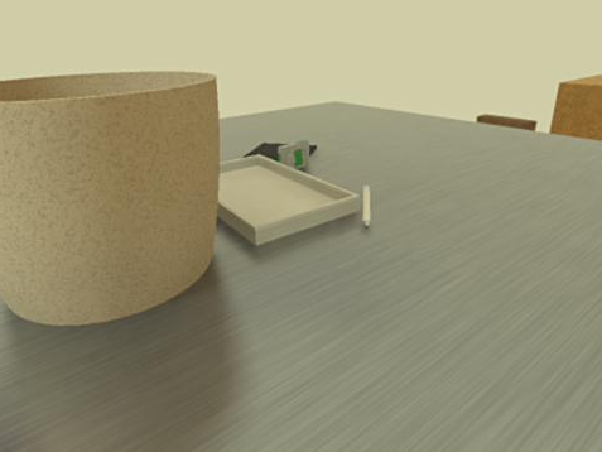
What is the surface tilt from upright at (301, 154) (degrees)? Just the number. 0
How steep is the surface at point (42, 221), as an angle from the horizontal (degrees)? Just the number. 84
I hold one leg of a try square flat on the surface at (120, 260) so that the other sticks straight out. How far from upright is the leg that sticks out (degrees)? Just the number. 82
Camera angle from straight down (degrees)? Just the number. 64
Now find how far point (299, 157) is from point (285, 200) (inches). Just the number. 5.1
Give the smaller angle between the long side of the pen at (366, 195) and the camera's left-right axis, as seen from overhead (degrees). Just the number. 82
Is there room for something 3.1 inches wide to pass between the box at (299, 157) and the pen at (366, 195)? Yes.
